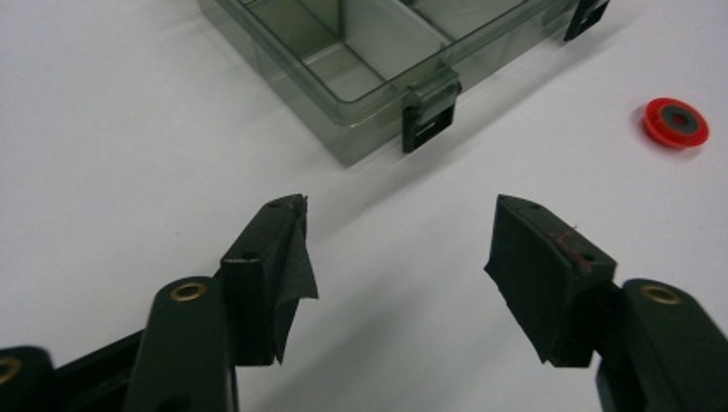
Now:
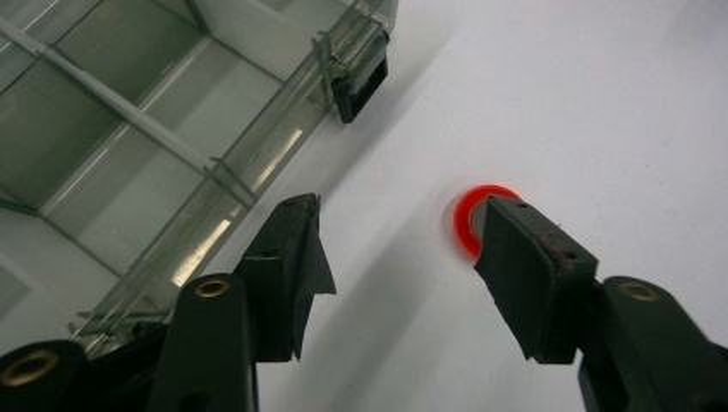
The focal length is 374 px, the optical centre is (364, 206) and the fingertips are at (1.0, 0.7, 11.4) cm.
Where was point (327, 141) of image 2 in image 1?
[548, 51]
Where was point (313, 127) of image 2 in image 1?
[537, 42]
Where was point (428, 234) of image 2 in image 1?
[619, 123]
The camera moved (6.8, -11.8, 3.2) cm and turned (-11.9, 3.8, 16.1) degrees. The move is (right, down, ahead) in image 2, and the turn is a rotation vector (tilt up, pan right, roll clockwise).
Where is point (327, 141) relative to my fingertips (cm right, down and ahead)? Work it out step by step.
Match in image 1: (548, 51)
Lens distortion: small
With the camera's turn undone = (548, 51) rotated by (11.9, -3.8, -16.1) degrees = (474, -92)
Parallax in y = -92 - 141 = -233 px
Pixels from centre = -92 - 206 = -298 px
Depth = (focal length * move down - pixels from centre * move ahead) / parallax = (374 * (-11.8) - (-298) * 3.2) / (-233) = (-4413.2 - (-953.6)) / (-233) = -3459.6 / (-233) = 14.8 cm
Right of the camera = (x - centre x) * depth / focal length = (327 - 364) * 14.8 / 374 = -1.5 cm
Down from the camera = (y - centre y) * depth / focal length = (141 - 206) * 14.8 / 374 = -2.6 cm
From the fingertips = (right, down, depth) - fingertips = (-1.5, -2.6, 14.8) - (1.0, 0.7, 11.4) = (-2.5, -3.3, 3.4) cm
Between the fingers? no
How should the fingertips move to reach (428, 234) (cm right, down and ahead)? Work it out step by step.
Match in image 1: (619, 123)
Lens distortion: small
With the camera's turn undone = (619, 123) rotated by (11.9, -3.8, -16.1) degrees = (560, -27)
Parallax in y = -27 - 234 = -261 px
Pixels from centre = -27 - 206 = -233 px
Depth = (focal length * move down - pixels from centre * move ahead) / parallax = (374 * (-11.8) - (-233) * 3.2) / (-261) = (-4413.2 - (-745.6)) / (-261) = -3667.6 / (-261) = 14.1 cm
Right of the camera = (x - centre x) * depth / focal length = (428 - 364) * 14.1 / 374 = 2.4 cm
Down from the camera = (y - centre y) * depth / focal length = (234 - 206) * 14.1 / 374 = 1.1 cm
From the fingertips = (right, down, depth) - fingertips = (2.4, 1.1, 14.1) - (1.0, 0.7, 11.4) = (1.4, 0.4, 2.7) cm
Between the fingers? no
